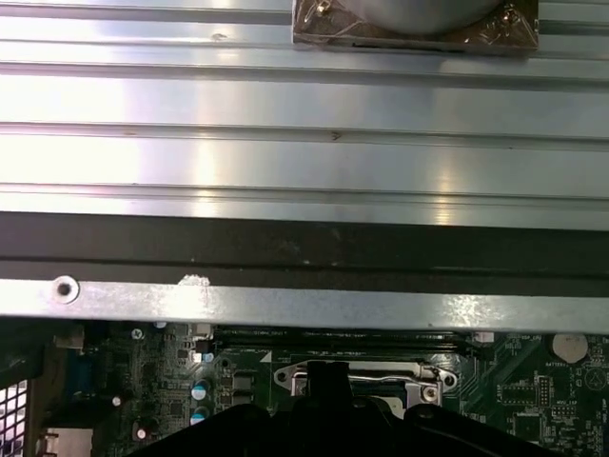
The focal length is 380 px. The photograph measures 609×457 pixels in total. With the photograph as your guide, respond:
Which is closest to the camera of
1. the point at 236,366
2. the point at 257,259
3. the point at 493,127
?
the point at 257,259

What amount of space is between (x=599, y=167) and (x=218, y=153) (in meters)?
0.249

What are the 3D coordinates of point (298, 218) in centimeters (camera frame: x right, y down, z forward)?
(-0.3, -0.9, 24.6)

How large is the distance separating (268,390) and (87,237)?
0.170 m

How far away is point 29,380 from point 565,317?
212 mm

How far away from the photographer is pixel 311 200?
24.7 cm

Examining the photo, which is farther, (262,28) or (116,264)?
(262,28)

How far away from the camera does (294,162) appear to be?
247 mm

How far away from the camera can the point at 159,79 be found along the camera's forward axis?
0.246 m

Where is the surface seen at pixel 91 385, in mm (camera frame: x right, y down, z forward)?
(-115, 83, 205)

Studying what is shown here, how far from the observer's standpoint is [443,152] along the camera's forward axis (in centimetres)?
24.6

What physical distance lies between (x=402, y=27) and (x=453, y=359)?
0.661 feet

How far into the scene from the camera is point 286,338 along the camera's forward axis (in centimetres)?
21.2

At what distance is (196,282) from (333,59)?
0.222m

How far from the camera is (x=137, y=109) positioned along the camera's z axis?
0.245 meters

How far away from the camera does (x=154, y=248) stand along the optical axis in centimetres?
6.6

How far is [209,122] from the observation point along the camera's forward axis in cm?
24.5

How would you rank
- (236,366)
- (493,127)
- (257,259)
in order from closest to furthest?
1. (257,259)
2. (236,366)
3. (493,127)

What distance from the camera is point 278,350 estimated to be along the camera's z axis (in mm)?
212

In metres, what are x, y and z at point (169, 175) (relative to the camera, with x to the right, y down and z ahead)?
(-0.086, -0.037, 0.245)

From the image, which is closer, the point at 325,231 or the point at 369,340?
the point at 325,231

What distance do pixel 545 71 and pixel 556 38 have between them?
24mm

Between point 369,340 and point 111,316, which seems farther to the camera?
point 369,340
